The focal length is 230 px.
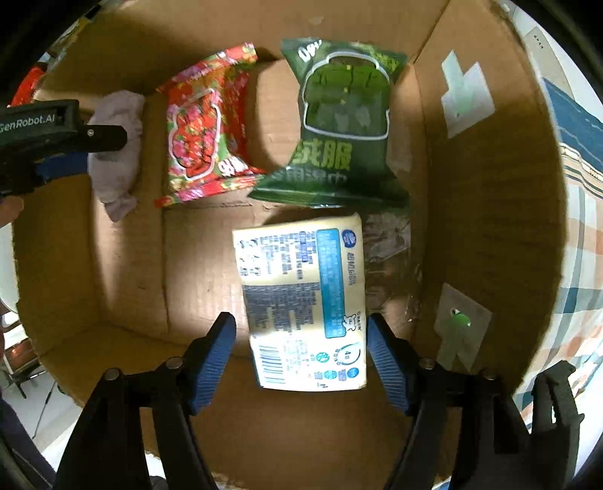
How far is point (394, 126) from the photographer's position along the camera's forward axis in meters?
0.125

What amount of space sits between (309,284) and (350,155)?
5.8cm

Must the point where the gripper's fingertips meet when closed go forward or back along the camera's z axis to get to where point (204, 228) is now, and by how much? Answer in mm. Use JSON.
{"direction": "forward", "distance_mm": 28}

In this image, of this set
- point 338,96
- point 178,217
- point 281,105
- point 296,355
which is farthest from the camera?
point 178,217

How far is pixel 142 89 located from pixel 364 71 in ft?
0.618

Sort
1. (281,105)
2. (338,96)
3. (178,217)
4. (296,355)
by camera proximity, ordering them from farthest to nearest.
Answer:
1. (178,217)
2. (281,105)
3. (296,355)
4. (338,96)

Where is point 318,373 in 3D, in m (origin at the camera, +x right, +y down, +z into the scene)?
(0.010, 0.061, 0.110)

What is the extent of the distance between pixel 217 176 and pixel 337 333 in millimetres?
105

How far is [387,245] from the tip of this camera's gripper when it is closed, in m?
0.071

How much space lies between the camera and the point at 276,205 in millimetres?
147

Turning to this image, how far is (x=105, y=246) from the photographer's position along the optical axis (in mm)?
174

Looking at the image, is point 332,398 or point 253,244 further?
point 332,398

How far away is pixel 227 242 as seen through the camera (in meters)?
0.156

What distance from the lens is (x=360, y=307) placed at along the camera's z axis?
0.335 ft

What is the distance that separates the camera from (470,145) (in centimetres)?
8.0

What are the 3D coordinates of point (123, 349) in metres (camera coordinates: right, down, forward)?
(-0.163, 0.087, 0.157)

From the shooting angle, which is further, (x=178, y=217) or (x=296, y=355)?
(x=178, y=217)

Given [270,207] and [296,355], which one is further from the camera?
[270,207]

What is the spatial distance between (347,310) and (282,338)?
0.034 m

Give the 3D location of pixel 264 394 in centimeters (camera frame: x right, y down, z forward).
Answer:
(-2.3, 9.1, 13.2)

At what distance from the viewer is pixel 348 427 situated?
0.103 metres

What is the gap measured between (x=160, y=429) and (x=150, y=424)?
0.291 ft

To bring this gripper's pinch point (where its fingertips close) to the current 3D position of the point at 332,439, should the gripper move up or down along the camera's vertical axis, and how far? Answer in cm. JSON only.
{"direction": "down", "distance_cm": 6.3}

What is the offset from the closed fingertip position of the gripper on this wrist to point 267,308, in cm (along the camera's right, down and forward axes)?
(-1.6, -1.2, -2.1)

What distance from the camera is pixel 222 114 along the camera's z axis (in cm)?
11.0

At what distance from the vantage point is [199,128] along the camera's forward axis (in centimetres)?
11.9

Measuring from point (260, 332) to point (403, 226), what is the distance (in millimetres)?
106
